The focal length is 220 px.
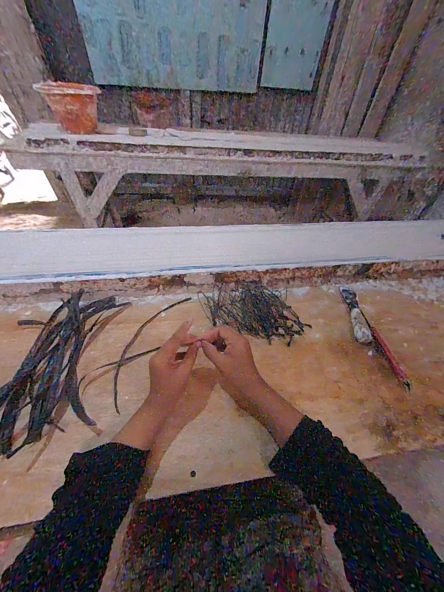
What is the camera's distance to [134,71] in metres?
1.682

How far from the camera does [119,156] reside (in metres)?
1.180

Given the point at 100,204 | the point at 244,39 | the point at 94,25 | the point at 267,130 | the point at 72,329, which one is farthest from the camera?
the point at 267,130

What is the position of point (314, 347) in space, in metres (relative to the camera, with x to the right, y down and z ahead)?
(0.198, 0.111, 0.477)

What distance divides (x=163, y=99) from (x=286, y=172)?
1226 millimetres

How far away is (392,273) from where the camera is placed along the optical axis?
64.5 centimetres

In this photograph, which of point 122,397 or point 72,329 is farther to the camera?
point 72,329

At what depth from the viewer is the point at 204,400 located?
38.9 centimetres

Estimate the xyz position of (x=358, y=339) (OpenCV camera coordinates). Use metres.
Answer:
(0.298, 0.096, 0.488)

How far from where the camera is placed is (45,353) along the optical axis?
0.414 meters

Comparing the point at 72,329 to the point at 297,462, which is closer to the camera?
the point at 297,462

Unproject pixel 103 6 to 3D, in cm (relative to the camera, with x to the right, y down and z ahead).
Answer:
(-73.4, -179.6, 141.1)

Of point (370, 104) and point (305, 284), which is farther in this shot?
point (370, 104)

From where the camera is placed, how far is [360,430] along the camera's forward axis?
1.256ft

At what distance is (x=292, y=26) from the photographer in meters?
1.585

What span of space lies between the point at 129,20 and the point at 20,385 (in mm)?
2260

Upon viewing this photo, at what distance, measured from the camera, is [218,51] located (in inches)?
65.03

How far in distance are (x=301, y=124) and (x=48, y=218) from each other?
2.522m

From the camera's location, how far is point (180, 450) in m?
0.342

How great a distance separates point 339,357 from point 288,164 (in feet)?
4.334

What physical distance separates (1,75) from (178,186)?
1.379 metres

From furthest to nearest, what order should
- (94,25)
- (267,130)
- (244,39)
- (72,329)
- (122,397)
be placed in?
1. (267,130)
2. (244,39)
3. (94,25)
4. (72,329)
5. (122,397)

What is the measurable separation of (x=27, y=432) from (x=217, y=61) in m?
2.402
